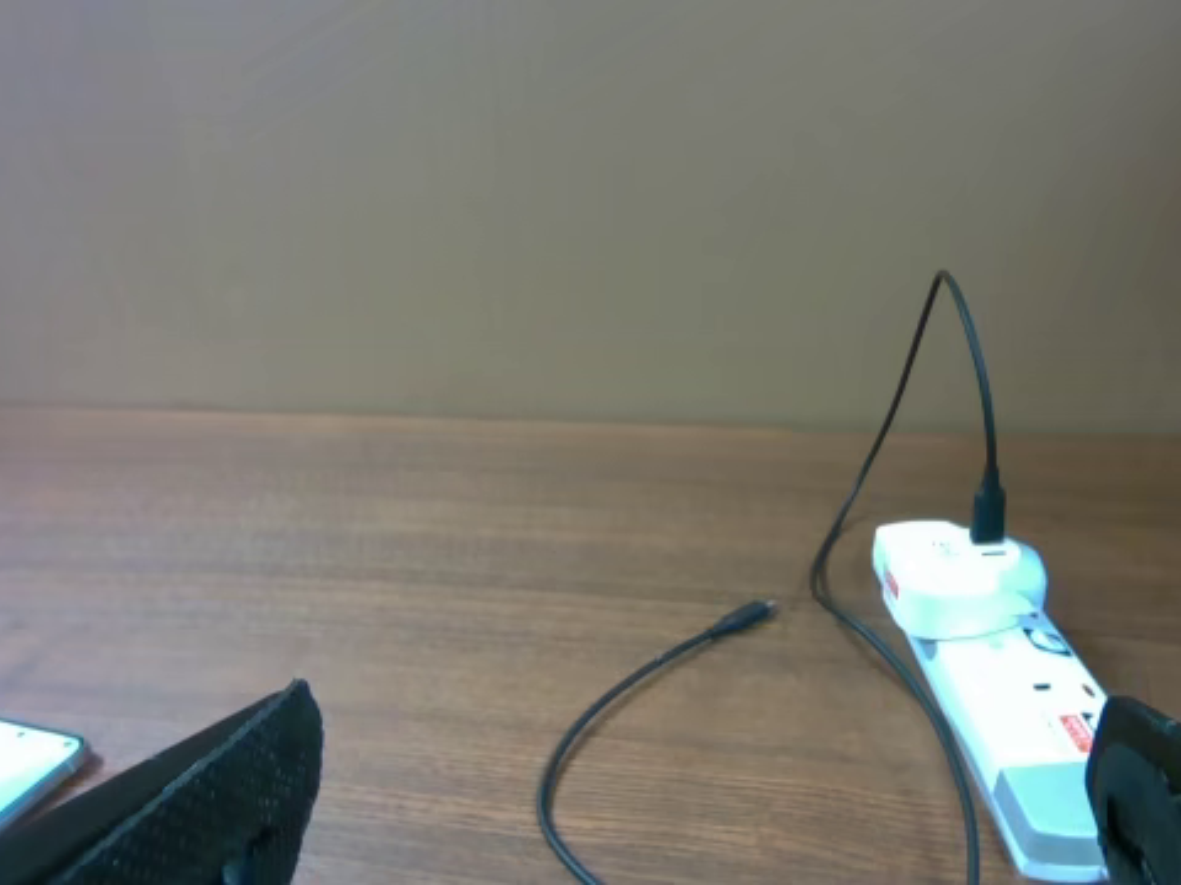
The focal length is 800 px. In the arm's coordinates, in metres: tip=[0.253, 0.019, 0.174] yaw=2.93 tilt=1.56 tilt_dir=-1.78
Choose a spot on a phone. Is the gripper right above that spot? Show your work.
Phone: pixel (1, 763)
Where the gripper would land: below the image
Offset right in the image ≈ -0.296 m
Offset up in the image ≈ 0.171 m
Image right, in the arm's axes = (cos(yaw), sin(yaw)) = (cos(2.93), sin(2.93)) = (-0.978, 0.210)
Image up, in the arm's axes = (-sin(yaw), cos(yaw)) = (-0.210, -0.978)
Move = offset right × image right + offset up × image up = -0.296 × (-0.978, 0.210) + 0.171 × (-0.210, -0.978) = (0.254, -0.229) m
Goal = tip + move = (0.253, 0.019) + (0.254, -0.229) = (0.507, -0.210) m
Length of the move = √(0.254² + (-0.229)²) = 0.342 m
Lined up (within 0.02 m)? 0.342 ≥ 0.02, so no
